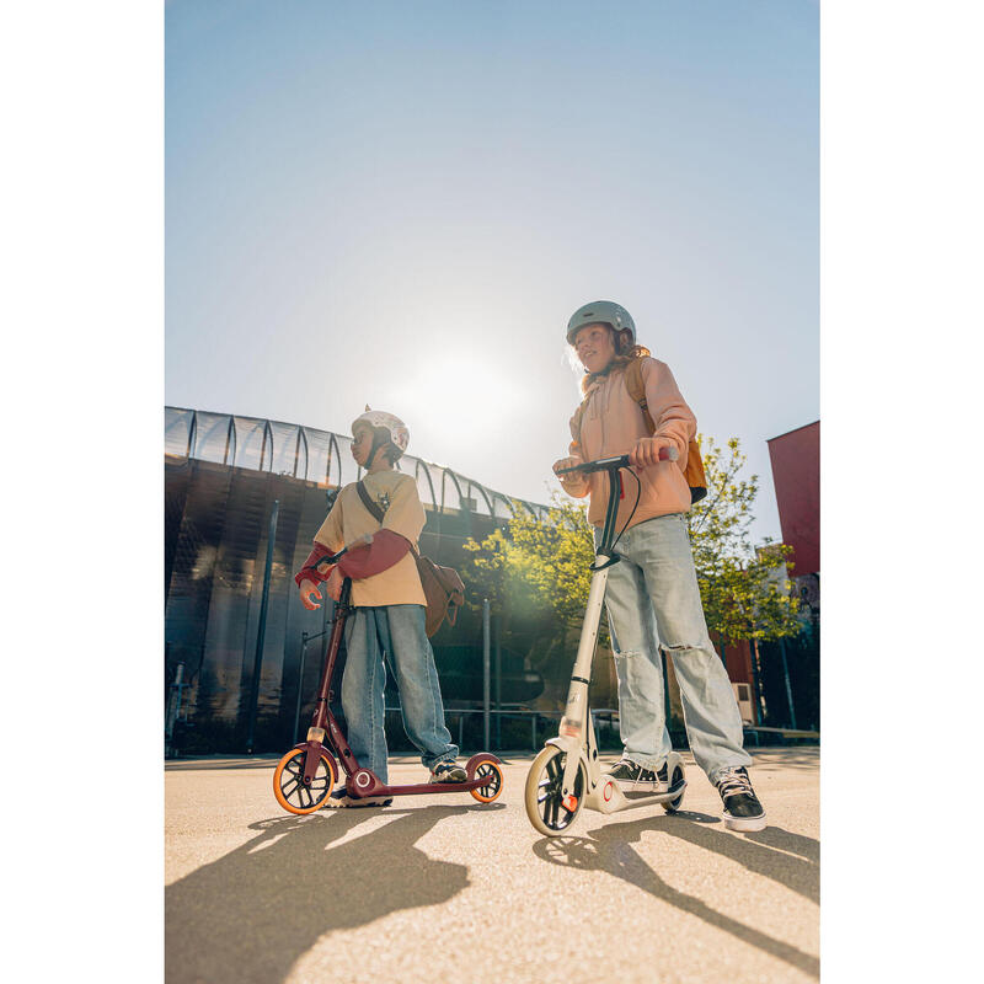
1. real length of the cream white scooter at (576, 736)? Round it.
around 0.9 m
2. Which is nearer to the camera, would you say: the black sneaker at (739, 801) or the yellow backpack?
the black sneaker
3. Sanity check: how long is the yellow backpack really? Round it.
around 0.5 m
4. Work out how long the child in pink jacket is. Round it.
around 1.5 m
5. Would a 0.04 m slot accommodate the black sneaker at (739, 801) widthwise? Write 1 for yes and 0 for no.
0
